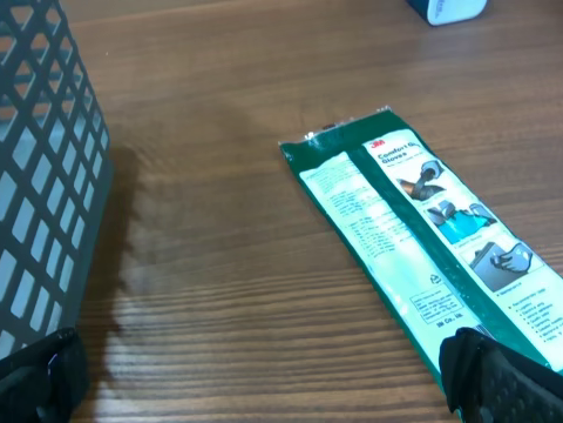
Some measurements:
### Quick one: depth of the spot at pixel 27,199? Use centimetres. No need to be exact. Digits only.
22

### depth check: the spot at pixel 474,52 beyond the spot at pixel 60,162? Reply YES or NO.
YES

### I need to know which is nearer the camera, the spot at pixel 277,203 or the spot at pixel 169,301.
spot at pixel 169,301

### Is the spot at pixel 189,100 more remote from the camera than the spot at pixel 408,214? Reply YES or NO.
YES

### Based on this photo, what's the distance between the spot at pixel 277,203 and the spot at pixel 189,100? Use centimetres. No need to be exact. Digits only.
20

### How far apart are the spot at pixel 408,214 and the spot at pixel 169,301 in real space, point to point? Use centimetres. No need to be exact. Digits only.
22

